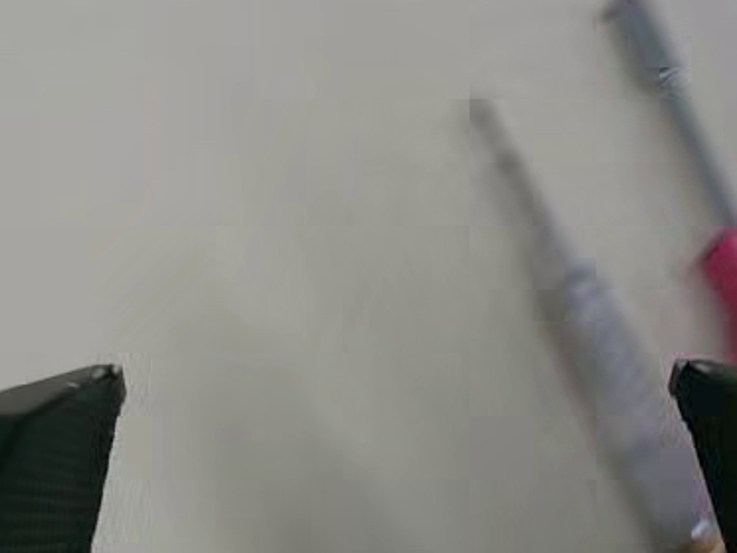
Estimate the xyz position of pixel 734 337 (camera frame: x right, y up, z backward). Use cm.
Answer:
(8.7, -1.5, -18.8)

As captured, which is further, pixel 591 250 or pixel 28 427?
pixel 591 250

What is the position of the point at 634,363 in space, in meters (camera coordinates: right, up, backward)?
(0.064, -0.021, -0.189)

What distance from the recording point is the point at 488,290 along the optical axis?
0.199 meters

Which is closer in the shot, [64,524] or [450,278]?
[64,524]

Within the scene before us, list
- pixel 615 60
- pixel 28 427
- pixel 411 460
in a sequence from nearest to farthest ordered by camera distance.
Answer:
pixel 28 427 < pixel 411 460 < pixel 615 60

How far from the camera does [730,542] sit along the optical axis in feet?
0.293

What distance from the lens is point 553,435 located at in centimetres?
18.0

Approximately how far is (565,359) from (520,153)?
0.062 m

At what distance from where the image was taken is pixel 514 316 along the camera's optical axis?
195mm

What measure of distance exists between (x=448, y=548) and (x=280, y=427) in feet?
0.154

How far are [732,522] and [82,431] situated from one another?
74mm

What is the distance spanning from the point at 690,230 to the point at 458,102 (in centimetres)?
7.3

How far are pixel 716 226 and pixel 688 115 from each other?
0.036 meters

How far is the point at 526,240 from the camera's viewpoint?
20.5cm

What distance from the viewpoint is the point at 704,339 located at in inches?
7.51

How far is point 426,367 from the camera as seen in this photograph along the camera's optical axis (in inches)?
7.44

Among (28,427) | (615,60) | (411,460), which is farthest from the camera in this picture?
(615,60)

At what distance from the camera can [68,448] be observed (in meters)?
0.080

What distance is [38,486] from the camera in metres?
0.071

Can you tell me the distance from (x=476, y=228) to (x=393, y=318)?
0.034 metres

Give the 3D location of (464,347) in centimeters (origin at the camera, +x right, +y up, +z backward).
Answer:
(2.3, -1.8, -19.1)

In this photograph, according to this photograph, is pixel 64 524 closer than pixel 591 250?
Yes
